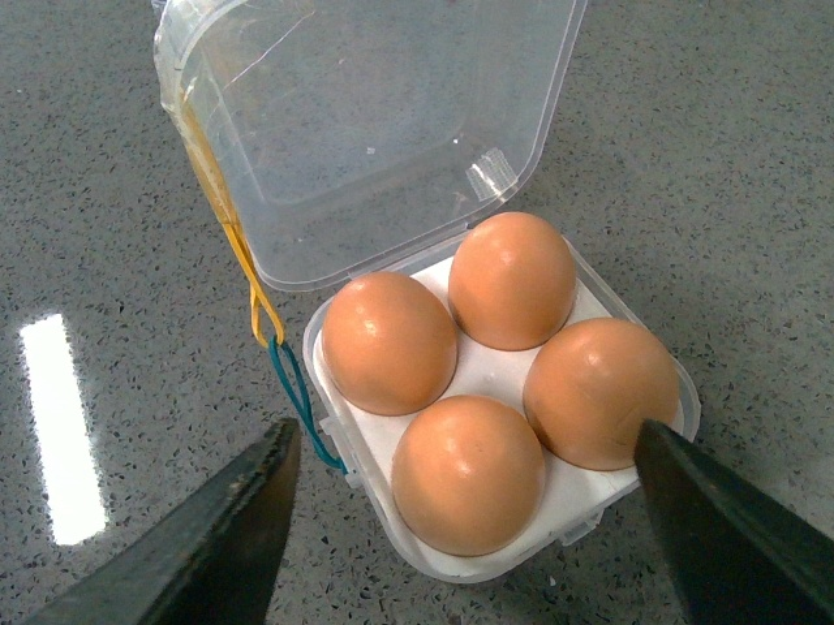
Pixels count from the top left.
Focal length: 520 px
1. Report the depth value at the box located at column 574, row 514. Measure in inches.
Approximately 5.6 in
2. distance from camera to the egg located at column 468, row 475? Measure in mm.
Approximately 127 mm
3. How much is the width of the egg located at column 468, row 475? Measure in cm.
Approximately 4.0 cm
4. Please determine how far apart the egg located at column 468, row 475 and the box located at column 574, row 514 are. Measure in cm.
Approximately 3.7 cm
